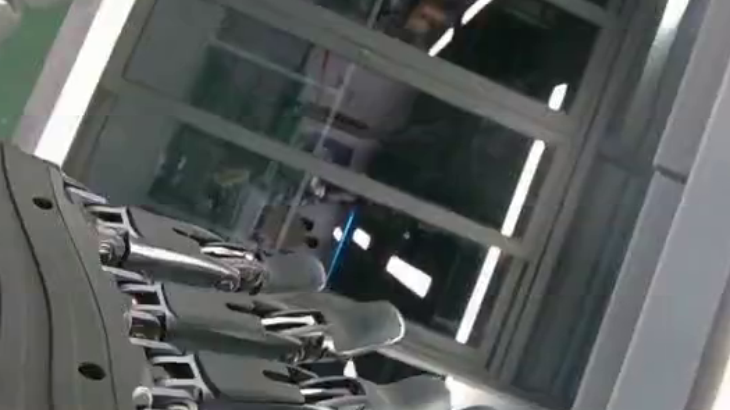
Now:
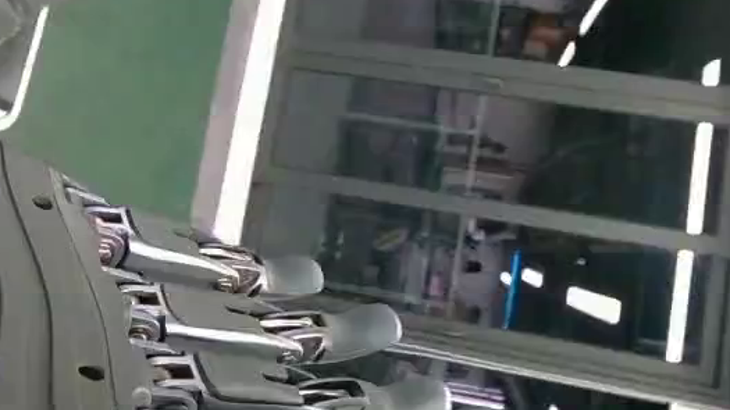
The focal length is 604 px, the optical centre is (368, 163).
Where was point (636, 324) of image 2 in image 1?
[438, 303]
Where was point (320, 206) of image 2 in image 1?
[166, 128]
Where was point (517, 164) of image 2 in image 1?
[373, 130]
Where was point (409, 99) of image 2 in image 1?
[283, 42]
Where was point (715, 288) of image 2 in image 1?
[508, 284]
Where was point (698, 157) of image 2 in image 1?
[526, 169]
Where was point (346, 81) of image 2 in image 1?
[222, 9]
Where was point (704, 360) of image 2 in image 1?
[483, 345]
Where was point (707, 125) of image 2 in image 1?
[540, 142]
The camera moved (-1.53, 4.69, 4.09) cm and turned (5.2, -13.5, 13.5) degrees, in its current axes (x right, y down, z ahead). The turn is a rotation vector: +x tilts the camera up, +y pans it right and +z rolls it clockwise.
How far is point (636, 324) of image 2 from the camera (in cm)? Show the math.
Same point in image 1: (438, 303)
Lens distortion: small
With the camera's turn undone = (438, 303) rotated by (-5.2, 13.5, -13.5) degrees = (633, 333)
Disparity in y = 333 - 324 = 9 px, too small to triangulate
Depth ≈ 286.7 cm
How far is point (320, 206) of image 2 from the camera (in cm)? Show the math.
Same point in image 1: (166, 128)
Lens distortion: small
With the camera's turn undone = (166, 128) rotated by (-5.2, 13.5, -13.5) degrees = (318, 213)
Disparity in y = 213 - 206 = 7 px, too small to triangulate
Depth ≈ 310.1 cm
